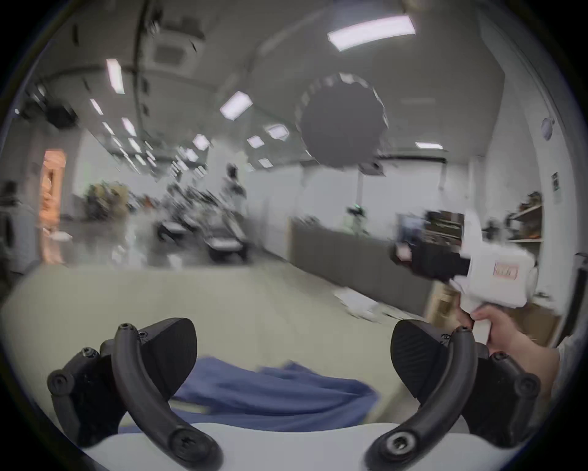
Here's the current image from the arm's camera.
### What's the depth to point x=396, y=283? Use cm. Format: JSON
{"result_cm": 81.8}

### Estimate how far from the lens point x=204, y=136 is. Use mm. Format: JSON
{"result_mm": 6317}

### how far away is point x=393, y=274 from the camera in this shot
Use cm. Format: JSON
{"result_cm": 83.4}

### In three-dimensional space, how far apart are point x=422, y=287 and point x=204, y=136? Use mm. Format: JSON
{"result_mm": 8716}

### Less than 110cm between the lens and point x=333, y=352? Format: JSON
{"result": true}

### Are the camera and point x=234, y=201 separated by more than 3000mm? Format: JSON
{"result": false}

